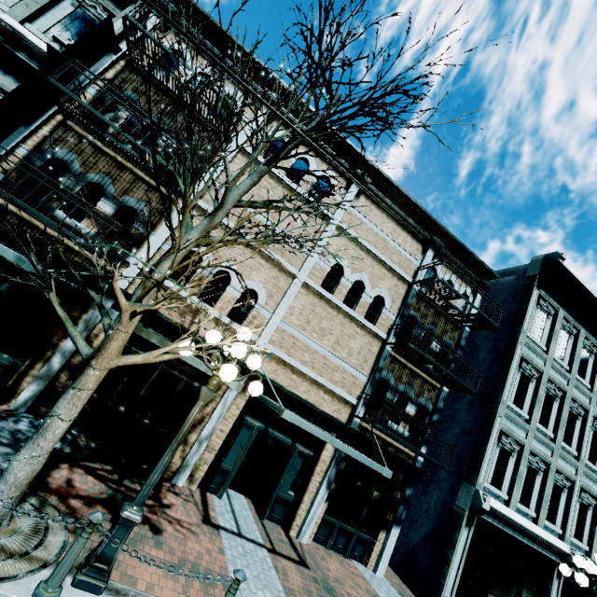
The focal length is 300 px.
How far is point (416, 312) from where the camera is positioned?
37.3ft

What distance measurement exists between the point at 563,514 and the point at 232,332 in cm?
1447

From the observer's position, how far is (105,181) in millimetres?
8031

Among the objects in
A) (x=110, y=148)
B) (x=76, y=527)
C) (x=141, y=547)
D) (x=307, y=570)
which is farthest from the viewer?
(x=110, y=148)

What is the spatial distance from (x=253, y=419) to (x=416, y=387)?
237 inches

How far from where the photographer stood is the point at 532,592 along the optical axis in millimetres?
10414

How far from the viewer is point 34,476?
12.7ft

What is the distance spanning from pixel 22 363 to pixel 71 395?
4605mm

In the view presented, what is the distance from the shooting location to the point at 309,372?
9.38 metres

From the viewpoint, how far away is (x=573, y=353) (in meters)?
13.0

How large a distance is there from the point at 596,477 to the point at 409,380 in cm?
945

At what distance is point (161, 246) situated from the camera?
8.34 meters

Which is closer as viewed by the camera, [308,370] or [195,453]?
[195,453]

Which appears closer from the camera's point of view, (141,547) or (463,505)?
(141,547)

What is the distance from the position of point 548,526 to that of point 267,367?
1223cm

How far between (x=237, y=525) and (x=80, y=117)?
10.8 meters

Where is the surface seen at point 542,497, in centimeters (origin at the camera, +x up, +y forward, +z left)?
(-737, 1104, -902)

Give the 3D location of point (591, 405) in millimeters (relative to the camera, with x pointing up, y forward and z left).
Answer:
(-4593, 12836, -12615)

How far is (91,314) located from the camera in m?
7.41

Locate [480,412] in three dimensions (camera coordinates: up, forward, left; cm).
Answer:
(-433, 1132, -692)

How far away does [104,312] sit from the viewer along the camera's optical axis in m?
4.57

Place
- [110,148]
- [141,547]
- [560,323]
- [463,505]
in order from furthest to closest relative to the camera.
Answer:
[560,323]
[463,505]
[110,148]
[141,547]

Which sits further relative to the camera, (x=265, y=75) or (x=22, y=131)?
(x=265, y=75)
